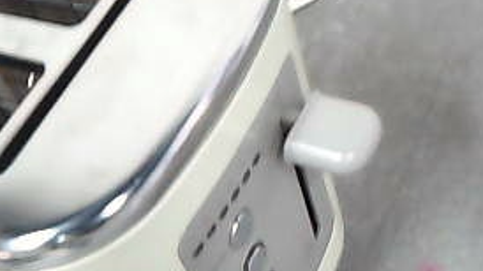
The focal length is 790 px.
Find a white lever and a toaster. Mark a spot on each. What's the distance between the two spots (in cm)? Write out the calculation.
White lever: pixel (334, 138), depth ≈ 26.1 cm
Toaster: pixel (25, 108), depth ≈ 23.7 cm
Offset in the image plane ≈ 9.7 cm
Depth offset = 26.1 − 23.7 = 2.4 cm
Straight-line distance = √(offset in the image plane² + depth offset²) = √(9.7² + 2.4²) = 10.0 cm
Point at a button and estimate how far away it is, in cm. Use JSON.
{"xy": [256, 261], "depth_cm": 27.7}
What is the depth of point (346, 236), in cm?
39.3
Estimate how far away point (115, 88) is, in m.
0.234
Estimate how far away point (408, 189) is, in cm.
39.9
